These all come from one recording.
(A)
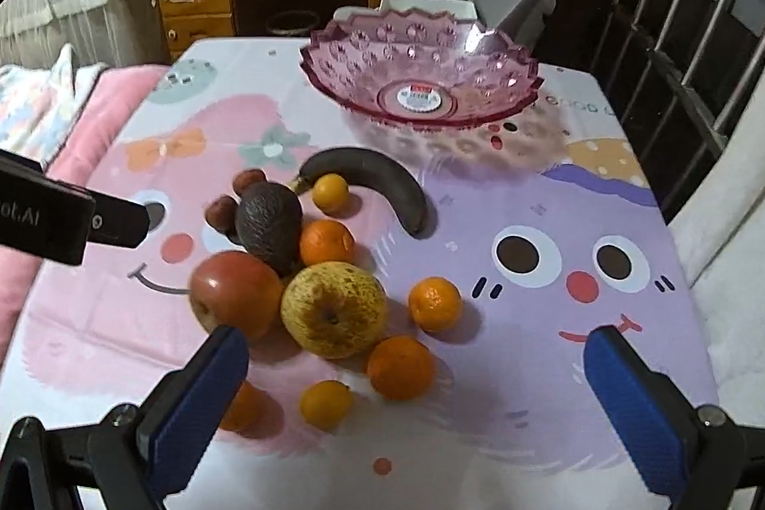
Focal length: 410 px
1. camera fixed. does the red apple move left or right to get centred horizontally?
right
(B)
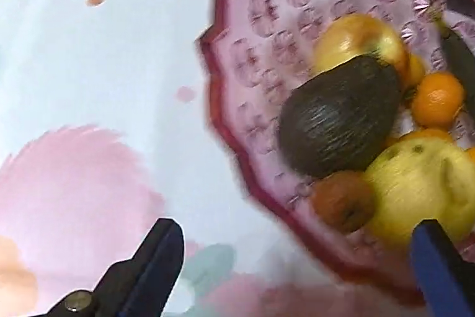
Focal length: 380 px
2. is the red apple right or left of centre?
right
